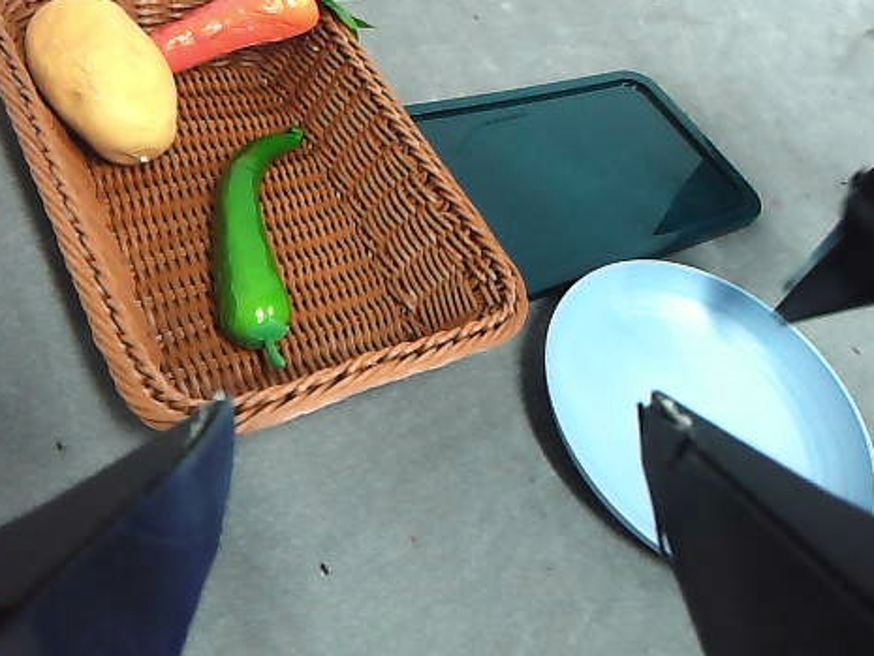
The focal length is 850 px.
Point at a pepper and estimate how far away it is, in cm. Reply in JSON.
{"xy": [252, 297], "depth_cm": 38.9}
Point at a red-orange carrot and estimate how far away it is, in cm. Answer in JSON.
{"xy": [269, 6], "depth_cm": 48.7}
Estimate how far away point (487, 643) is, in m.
0.37
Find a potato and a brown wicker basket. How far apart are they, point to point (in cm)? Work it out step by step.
Potato: pixel (98, 70), depth: about 41.0 cm
Brown wicker basket: pixel (403, 282), depth: about 45.7 cm
Difference across the image: about 17.7 cm
Depth difference = 45.7 - 41.0 = 4.7 cm
Total distance = sqrt(difference across the image^2 + depth difference^2) = sqrt(17.7^2 + 4.7^2) = 18.3 cm
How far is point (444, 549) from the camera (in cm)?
38.9
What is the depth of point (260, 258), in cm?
40.5
